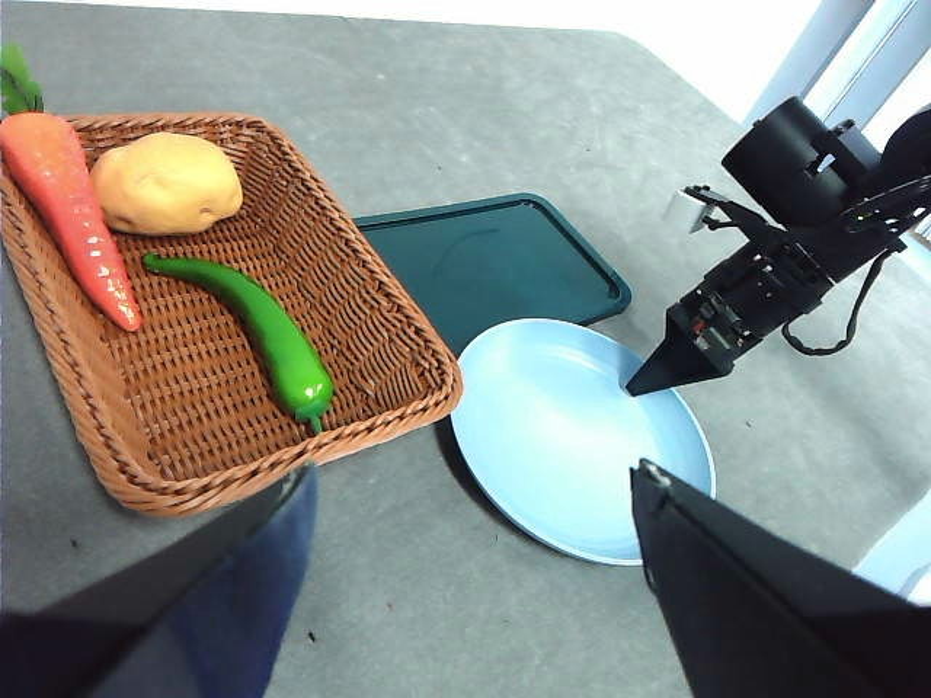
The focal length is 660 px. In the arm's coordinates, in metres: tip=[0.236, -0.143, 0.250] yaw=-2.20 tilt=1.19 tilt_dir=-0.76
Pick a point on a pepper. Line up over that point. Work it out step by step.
Pepper: pixel (255, 332)
Where the gripper would land: below the image
Gap right in the image ~ -0.079 m
Gap up in the image ~ 0.217 m
Image right, in the arm's axes = (cos(yaw), sin(yaw)) = (cos(-2.20), sin(-2.20)) = (-0.589, -0.808)
Image up, in the arm's axes = (-sin(yaw), cos(yaw)) = (0.808, -0.589)
Move = gap right * image right + gap up * image up = -0.079 * (-0.589, -0.808) + 0.217 * (0.808, -0.589) = (0.222, -0.064) m
New position = tip + move = (0.236, -0.143) + (0.222, -0.064) = (0.458, -0.207) m
Length of the move = sqrt(0.222**2 + (-0.064)**2) = 0.231 m
Lined up before moving (within 0.02 m)? 0.231 >= 0.02, so no
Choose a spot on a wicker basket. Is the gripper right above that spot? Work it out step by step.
Wicker basket: pixel (381, 311)
Where the gripper would land: below the image
Gap right in the image ~ -0.008 m
Gap up in the image ~ 0.248 m
Image right, in the arm's axes = (cos(yaw), sin(yaw)) = (cos(-2.20), sin(-2.20)) = (-0.589, -0.808)
Image up, in the arm's axes = (-sin(yaw), cos(yaw)) = (0.808, -0.589)
Move = gap right * image right + gap up * image up = -0.008 * (-0.589, -0.808) + 0.248 * (0.808, -0.589) = (0.205, -0.140) m
New position = tip + move = (0.236, -0.143) + (0.205, -0.140) = (0.441, -0.283) m
Length of the move = sqrt(0.205**2 + (-0.140)**2) = 0.248 m
Lined up (within 0.02 m)? 0.248 >= 0.02, so no
